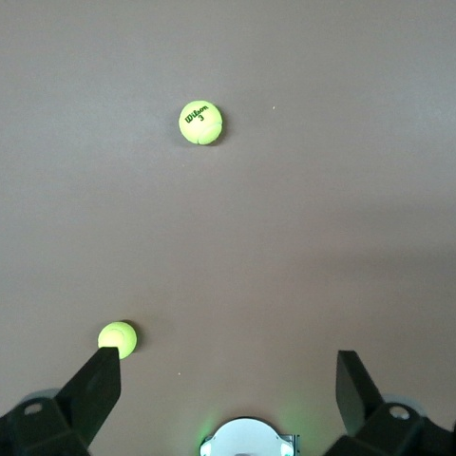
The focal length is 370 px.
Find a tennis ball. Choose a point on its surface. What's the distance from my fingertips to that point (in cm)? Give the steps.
Where the fingertips would meet: pixel (228, 371), depth ≈ 16.4 cm
Tennis ball: pixel (201, 123), depth ≈ 57.3 cm
Ahead = object depth - fingertip depth = 57.3 - 16.4 = 40.9 cm
Right of the fingertips ≈ -6.8 cm
Down from the fingertips ≈ -23.2 cm
Straight-line distance = √(ahead² + right² + down²) = √(40.9² + (-6.8)² + (-23.2)²) = 47.5 cm
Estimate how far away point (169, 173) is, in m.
0.644
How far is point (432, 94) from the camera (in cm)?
60.8
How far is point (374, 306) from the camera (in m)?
0.683
